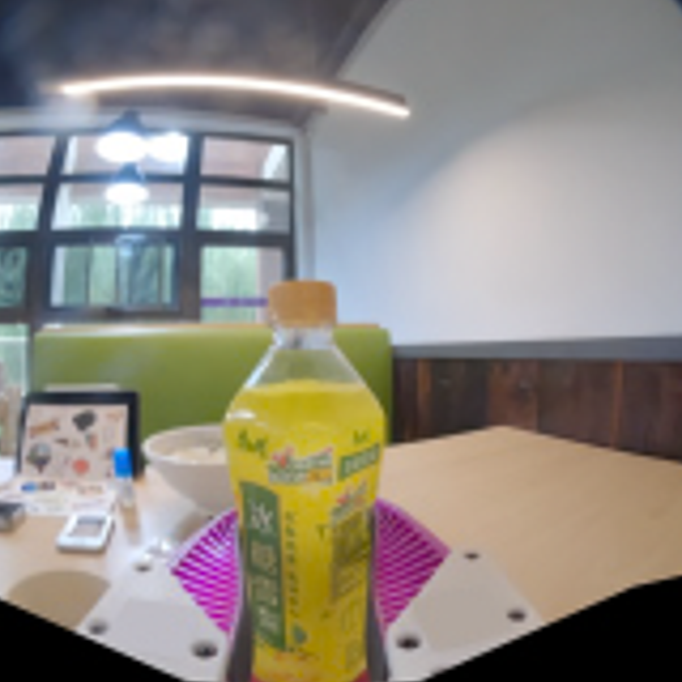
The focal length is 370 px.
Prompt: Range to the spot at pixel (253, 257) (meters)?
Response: roughly 3.183 m

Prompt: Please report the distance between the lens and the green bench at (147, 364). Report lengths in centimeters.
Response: roughly 112.6 cm

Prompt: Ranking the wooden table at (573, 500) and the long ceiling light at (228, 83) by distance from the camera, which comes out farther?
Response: the long ceiling light

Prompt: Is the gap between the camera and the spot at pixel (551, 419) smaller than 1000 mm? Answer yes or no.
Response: yes

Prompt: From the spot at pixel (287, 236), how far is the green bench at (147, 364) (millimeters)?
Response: roughly 2391 mm

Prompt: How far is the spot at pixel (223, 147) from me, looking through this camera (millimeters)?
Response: roughly 3053 mm

